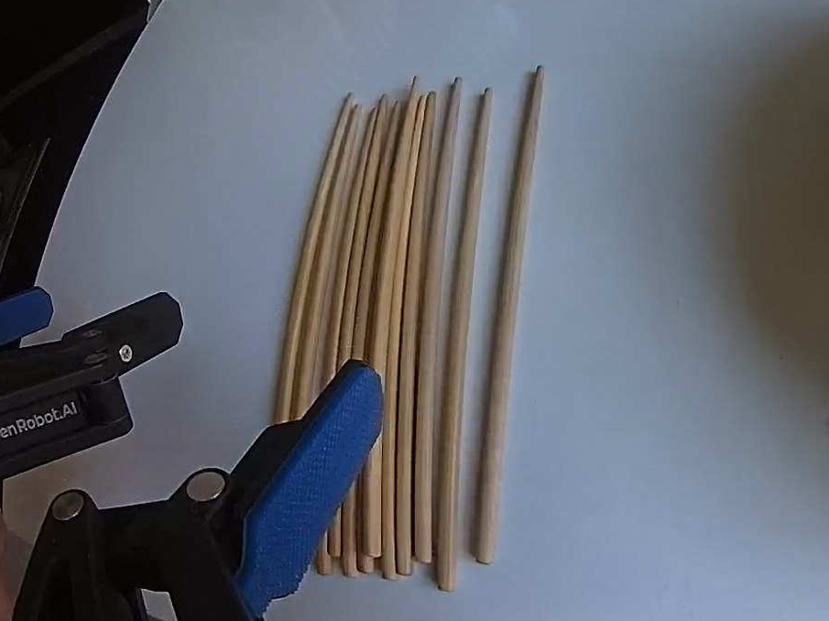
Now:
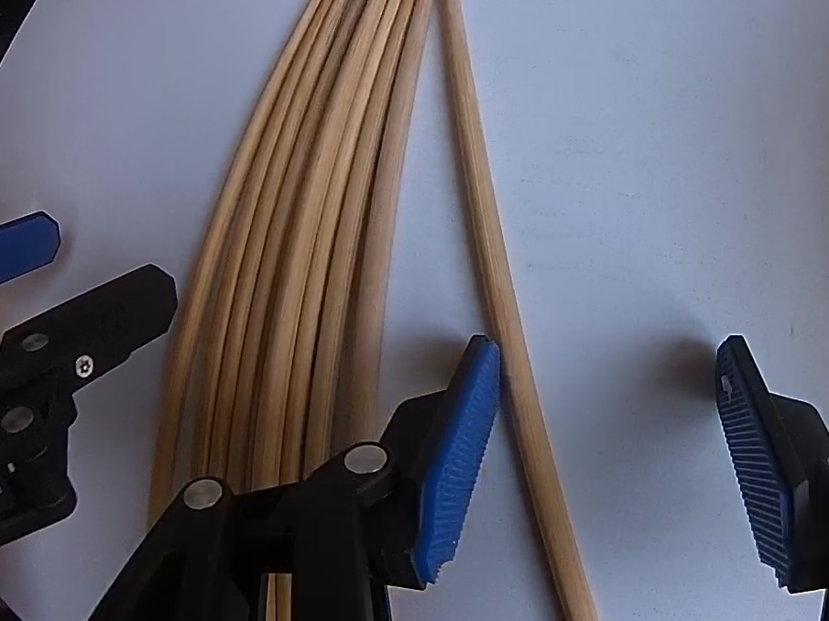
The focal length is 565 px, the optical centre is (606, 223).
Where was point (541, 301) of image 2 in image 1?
[534, 309]
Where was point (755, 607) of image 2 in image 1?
[681, 474]
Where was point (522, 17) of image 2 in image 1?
[501, 139]
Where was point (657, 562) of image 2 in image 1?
[617, 449]
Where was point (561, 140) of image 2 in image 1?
[534, 215]
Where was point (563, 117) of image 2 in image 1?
[534, 201]
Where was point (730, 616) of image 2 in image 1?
[666, 480]
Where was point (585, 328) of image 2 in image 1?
[560, 320]
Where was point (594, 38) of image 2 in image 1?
[548, 148]
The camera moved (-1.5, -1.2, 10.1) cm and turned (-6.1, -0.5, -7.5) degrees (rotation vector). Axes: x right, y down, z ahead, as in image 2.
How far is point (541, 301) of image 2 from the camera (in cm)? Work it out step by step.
In image 1: (534, 309)
Lens distortion: small
Corrected for the turn = (534, 309) rotated by (6.1, 0.5, 7.5) degrees = (533, 239)
Disparity in y = 239 − 301 = -62 px
Pixels from centre = 239 − 223 = 16 px
Depth = (focal length × move down − pixels from centre × move ahead) / disparity = (565 × (-1.2) − 16 × 10.1) / (-62) = (-678 − 161.6) / (-62) = -839.6 / (-62) = 13.5 cm
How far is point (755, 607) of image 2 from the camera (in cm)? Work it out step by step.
In image 1: (681, 474)
Lens distortion: too large to triangulate
Estimated depth ≈ 10.4 cm
